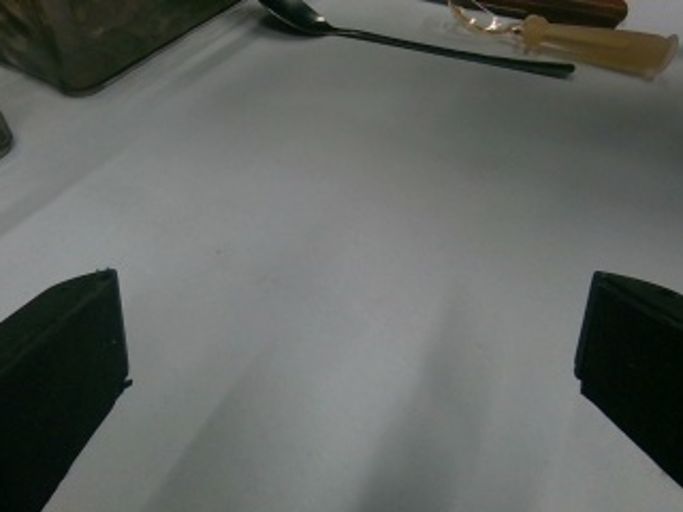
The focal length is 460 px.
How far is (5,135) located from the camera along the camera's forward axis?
16.6cm

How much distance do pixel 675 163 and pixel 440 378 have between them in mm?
174

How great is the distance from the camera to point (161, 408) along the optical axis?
12.2cm

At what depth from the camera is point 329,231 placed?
170mm

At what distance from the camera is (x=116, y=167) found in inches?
6.82

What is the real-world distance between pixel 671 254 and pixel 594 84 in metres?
0.12

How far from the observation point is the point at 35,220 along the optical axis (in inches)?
5.99

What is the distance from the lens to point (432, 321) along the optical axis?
0.15 metres

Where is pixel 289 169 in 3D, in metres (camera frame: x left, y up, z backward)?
(0.021, 0.035, -0.187)

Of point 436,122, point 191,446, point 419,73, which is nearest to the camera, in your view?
point 191,446

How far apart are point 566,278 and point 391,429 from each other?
9.0cm

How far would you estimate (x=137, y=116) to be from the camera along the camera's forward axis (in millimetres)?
193

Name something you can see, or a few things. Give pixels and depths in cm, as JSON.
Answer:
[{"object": "pale translucent handle", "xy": [598, 50], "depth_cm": 27.0}, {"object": "spoon", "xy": [410, 41], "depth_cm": 26.7}]

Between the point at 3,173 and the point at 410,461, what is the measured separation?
0.17m

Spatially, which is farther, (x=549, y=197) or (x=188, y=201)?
(x=549, y=197)

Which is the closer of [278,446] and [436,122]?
[278,446]

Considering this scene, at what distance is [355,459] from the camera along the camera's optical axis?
12.2 cm

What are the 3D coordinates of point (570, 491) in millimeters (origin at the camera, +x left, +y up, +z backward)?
(-61, -63, -126)
